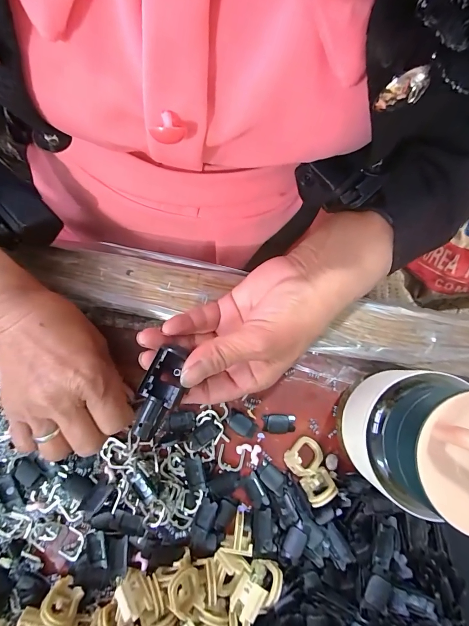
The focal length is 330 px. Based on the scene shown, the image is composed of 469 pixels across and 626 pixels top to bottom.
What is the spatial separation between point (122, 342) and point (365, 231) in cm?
19.6

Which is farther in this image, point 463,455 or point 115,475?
point 115,475

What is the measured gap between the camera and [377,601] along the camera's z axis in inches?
7.74

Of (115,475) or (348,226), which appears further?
(115,475)

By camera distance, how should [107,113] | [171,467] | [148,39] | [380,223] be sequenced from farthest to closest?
[171,467], [380,223], [107,113], [148,39]

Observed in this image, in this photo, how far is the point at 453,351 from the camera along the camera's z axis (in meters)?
0.236

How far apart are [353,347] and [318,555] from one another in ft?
0.457

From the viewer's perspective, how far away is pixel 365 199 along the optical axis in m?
0.212

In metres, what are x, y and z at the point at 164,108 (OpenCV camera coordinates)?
(-0.027, -0.078, 0.126)

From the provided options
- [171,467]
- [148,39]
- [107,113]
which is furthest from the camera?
[171,467]

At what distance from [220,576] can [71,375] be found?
0.527 feet

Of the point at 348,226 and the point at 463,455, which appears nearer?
the point at 463,455

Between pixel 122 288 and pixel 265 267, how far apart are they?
0.114m

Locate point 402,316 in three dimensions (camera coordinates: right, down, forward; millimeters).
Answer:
(124, 2, 243)

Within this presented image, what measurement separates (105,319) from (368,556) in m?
0.245

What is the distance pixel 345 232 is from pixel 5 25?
0.178m

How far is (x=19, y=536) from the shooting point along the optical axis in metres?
0.235

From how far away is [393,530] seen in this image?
0.213 meters

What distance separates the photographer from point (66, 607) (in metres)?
0.222

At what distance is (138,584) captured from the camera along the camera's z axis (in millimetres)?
212

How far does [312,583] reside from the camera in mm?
212

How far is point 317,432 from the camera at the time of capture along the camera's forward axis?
243 mm

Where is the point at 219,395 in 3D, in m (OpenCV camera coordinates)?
(-0.009, 0.052, 0.209)
